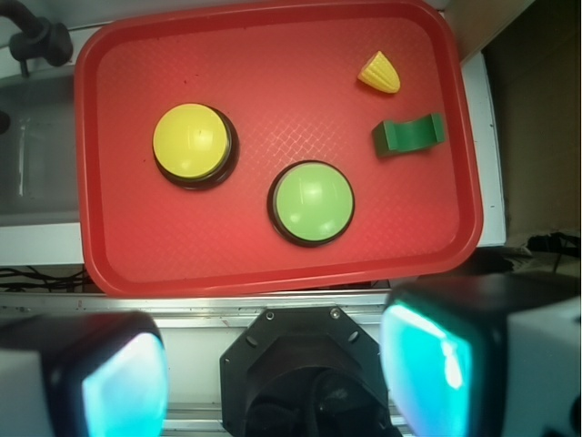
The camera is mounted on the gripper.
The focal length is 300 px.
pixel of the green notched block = column 409, row 136
